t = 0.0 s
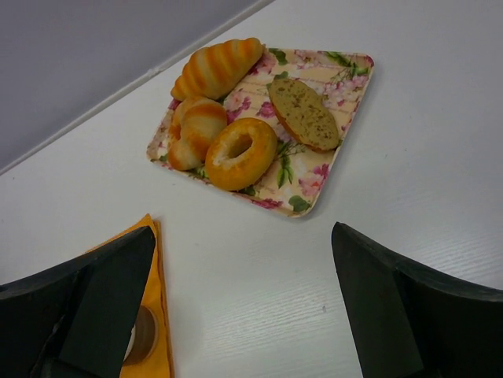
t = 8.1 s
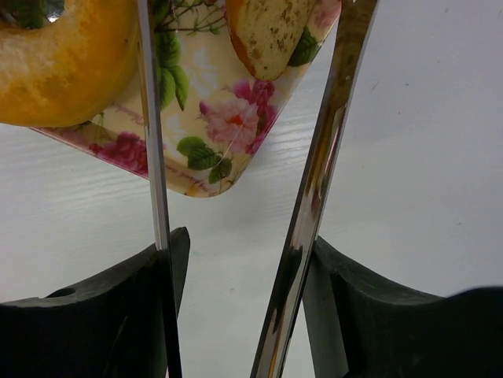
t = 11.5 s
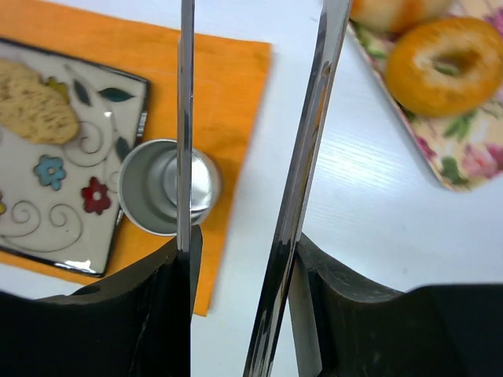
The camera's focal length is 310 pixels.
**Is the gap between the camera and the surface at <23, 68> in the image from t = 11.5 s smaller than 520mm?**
yes

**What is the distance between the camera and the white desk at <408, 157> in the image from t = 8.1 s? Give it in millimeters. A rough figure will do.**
197

